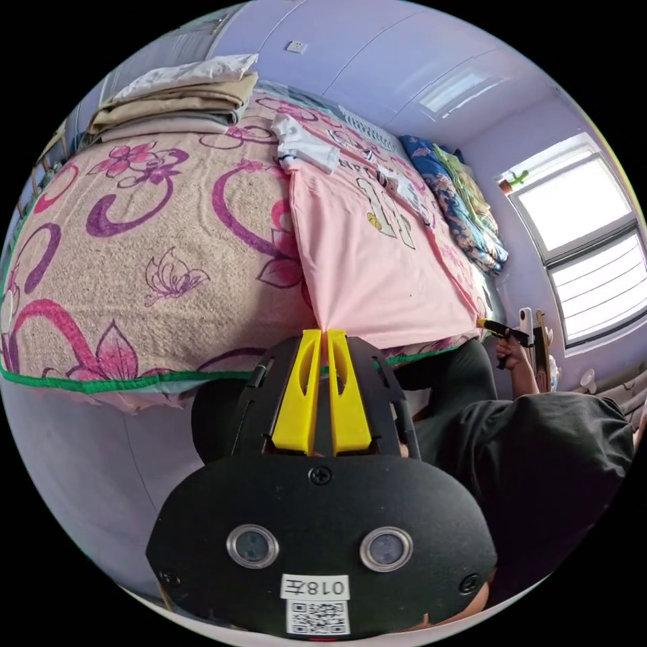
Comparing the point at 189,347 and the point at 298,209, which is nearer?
the point at 189,347

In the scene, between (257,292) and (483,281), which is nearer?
(257,292)

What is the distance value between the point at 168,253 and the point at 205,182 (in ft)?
0.464

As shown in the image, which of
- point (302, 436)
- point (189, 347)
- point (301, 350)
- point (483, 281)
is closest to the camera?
point (302, 436)

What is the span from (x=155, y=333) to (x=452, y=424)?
471mm

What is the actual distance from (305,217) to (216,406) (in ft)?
0.975

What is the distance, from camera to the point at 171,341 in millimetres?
154

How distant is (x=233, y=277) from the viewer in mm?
194

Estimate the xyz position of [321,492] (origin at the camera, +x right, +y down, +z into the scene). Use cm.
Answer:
(-0.1, 4.5, 4.1)

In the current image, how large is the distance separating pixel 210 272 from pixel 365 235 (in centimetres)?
29.4

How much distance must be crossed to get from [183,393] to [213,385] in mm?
57

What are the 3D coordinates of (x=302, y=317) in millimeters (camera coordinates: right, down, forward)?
(-28, -16, 234)

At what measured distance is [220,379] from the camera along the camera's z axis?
20.6cm

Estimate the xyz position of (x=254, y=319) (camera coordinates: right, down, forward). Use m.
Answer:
(-0.079, -0.012, 0.202)

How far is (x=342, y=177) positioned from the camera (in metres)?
0.388

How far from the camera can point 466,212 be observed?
80.5 cm

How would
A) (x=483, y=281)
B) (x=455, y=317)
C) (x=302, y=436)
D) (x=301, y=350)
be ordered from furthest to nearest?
(x=483, y=281), (x=455, y=317), (x=301, y=350), (x=302, y=436)

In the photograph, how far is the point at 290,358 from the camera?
0.098 m

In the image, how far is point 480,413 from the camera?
0.902ft

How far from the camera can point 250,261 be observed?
0.705 ft

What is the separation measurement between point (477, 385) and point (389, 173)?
0.778 m

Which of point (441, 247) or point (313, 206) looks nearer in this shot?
point (313, 206)

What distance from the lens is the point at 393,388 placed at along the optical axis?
3.19 inches
